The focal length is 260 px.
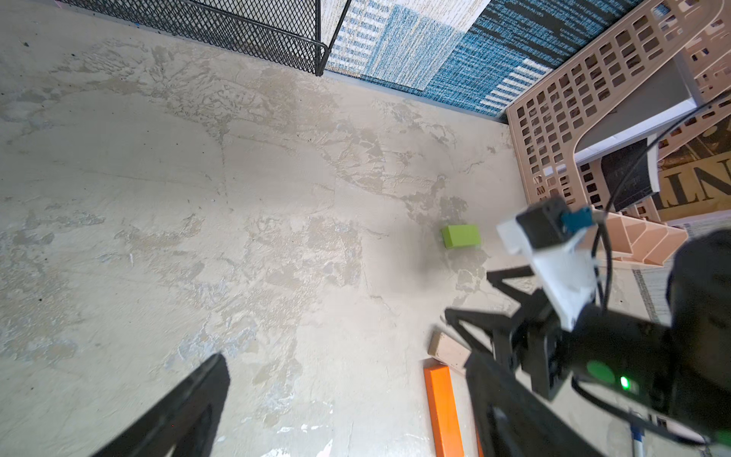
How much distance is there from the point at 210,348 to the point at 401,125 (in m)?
0.383

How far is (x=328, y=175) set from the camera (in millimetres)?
344

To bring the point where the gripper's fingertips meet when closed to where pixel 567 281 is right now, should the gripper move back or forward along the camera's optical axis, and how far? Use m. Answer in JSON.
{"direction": "forward", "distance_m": 0.102}

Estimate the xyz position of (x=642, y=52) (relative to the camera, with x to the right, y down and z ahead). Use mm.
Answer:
(410, -229, 367)

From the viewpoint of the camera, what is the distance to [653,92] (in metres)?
0.367

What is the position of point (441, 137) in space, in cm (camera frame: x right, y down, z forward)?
(14.9, -14.2, 45.4)

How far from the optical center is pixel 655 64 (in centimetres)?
35.3

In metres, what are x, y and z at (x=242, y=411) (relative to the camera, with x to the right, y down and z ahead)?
(-0.106, 0.163, 0.236)

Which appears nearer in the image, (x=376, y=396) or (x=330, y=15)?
(x=376, y=396)

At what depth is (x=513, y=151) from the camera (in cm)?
52.8

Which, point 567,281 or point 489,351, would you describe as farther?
point 489,351

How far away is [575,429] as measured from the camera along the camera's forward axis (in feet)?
1.249

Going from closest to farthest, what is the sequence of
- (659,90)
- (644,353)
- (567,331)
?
(644,353) → (567,331) → (659,90)

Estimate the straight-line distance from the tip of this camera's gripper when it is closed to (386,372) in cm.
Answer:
23.3

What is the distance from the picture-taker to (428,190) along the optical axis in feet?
1.332

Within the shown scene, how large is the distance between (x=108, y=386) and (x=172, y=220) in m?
0.138

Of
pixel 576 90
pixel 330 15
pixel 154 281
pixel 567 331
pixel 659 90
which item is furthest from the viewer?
pixel 576 90

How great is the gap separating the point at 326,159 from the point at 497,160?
34.8cm

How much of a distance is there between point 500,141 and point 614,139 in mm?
167

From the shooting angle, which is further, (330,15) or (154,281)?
(330,15)

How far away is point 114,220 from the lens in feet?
0.790

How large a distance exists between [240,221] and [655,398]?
1.194 feet

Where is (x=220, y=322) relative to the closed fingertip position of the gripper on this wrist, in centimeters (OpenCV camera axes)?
(-13.4, 4.0, 15.4)

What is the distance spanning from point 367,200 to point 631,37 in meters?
0.458

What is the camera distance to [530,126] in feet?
1.657

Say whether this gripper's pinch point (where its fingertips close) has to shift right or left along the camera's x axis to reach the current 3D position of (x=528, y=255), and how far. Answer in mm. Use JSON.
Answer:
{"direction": "right", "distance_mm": 133}

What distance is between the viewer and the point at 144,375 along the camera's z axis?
218 millimetres
